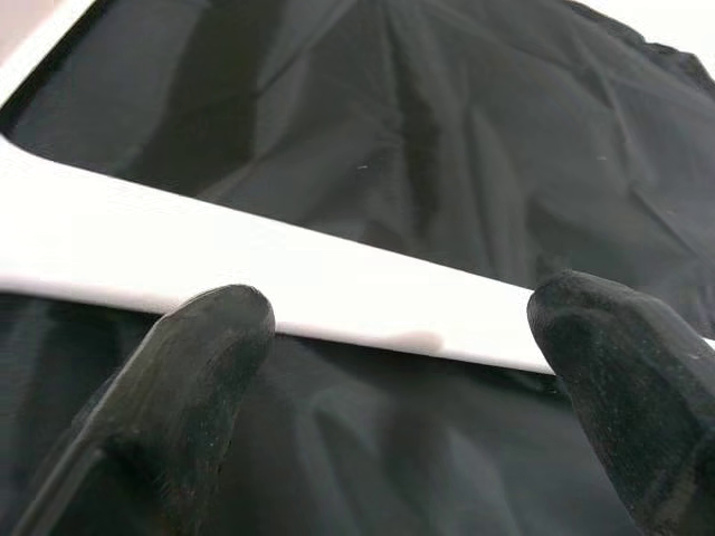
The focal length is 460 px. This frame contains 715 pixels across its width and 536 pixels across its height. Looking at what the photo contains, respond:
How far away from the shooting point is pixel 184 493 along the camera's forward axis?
0.066 meters

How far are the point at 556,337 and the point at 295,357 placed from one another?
0.079 metres

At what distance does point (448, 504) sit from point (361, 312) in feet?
0.212

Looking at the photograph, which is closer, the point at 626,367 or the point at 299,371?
the point at 626,367

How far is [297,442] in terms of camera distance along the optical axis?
12.9cm

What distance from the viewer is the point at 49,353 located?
0.115m

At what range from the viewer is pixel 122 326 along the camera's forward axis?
11.8 centimetres

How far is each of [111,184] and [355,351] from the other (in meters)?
0.083

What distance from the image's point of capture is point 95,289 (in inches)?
4.28

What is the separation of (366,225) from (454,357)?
0.062 meters

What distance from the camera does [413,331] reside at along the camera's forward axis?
135 millimetres

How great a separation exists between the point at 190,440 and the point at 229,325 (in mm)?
20

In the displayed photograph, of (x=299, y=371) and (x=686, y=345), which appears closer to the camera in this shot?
(x=686, y=345)

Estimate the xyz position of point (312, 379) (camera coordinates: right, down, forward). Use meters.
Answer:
(-0.016, 0.034, 0.140)

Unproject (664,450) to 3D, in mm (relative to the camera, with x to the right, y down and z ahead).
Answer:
(42, 25, 63)

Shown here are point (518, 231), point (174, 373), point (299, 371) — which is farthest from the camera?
point (518, 231)

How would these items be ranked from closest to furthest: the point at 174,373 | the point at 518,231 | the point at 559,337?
the point at 174,373, the point at 559,337, the point at 518,231

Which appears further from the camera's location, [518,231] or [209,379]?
[518,231]

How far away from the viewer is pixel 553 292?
0.305 ft

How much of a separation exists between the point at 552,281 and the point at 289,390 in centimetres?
8.1

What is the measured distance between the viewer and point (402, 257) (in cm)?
14.8

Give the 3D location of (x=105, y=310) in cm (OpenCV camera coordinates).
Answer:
(-6.7, 1.1, 11.8)

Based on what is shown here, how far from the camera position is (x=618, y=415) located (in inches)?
2.85
